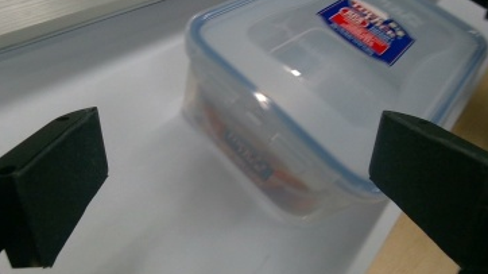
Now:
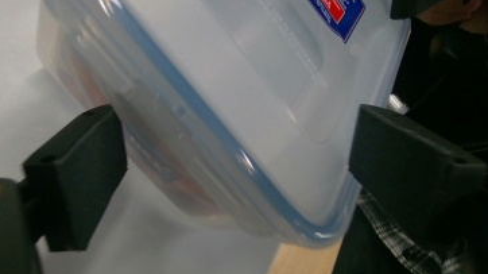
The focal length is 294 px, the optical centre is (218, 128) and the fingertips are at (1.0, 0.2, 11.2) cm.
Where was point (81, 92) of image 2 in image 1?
[208, 127]
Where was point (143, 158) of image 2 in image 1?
[248, 164]
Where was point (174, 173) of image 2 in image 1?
[268, 168]
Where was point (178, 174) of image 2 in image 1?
[272, 168]
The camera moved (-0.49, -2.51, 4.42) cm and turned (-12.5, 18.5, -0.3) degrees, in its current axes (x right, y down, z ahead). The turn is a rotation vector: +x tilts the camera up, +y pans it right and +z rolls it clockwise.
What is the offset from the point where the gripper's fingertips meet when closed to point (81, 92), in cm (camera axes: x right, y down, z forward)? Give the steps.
Match in image 1: (208, 127)
Lens distortion: small
Without the rotation = (208, 127) rotated by (12.5, -18.5, 0.3) degrees = (107, 59)
Shift in y = 59 - 92 = -33 px
Pixels from centre = 59 - 128 = -69 px
Depth = (focal length · move down - pixels from centre · move ahead) / shift = (294 · (-2.51) - (-69) · 4.42) / (-33) = (-737.94 - (-304.98)) / (-33) = -432.96 / (-33) = 13.1 cm
Right of the camera = (x - centre x) · depth / focal length = (81 - 218) · 13.1 / 294 = -6.1 cm
Down from the camera = (y - centre y) · depth / focal length = (92 - 128) · 13.1 / 294 = -1.6 cm
Offset = (right, down, depth) - fingertips = (-6.1, -1.6, 13.1) - (1.0, 0.2, 11.2) = (-7.1, -1.8, 1.9) cm
Would the fingertips close on that exact spot? no
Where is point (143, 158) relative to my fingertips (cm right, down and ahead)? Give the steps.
Match in image 1: (248, 164)
Lens distortion: small
Without the rotation = (248, 164) rotated by (12.5, -18.5, 0.3) degrees = (152, 99)
Shift in y = 99 - 158 = -59 px
Pixels from centre = 99 - 128 = -29 px
Depth = (focal length · move down - pixels from centre · move ahead) / shift = (294 · (-2.51) - (-29) · 4.42) / (-59) = (-737.94 - (-128.18)) / (-59) = -609.76 / (-59) = 10.3 cm
Right of the camera = (x - centre x) · depth / focal length = (143 - 218) · 10.3 / 294 = -2.6 cm
Down from the camera = (y - centre y) · depth / focal length = (158 - 128) · 10.3 / 294 = 1.1 cm
Offset = (right, down, depth) - fingertips = (-2.6, 1.1, 10.3) - (1.0, 0.2, 11.2) = (-3.6, 0.9, -0.9) cm
Would the fingertips close on that exact spot? maybe
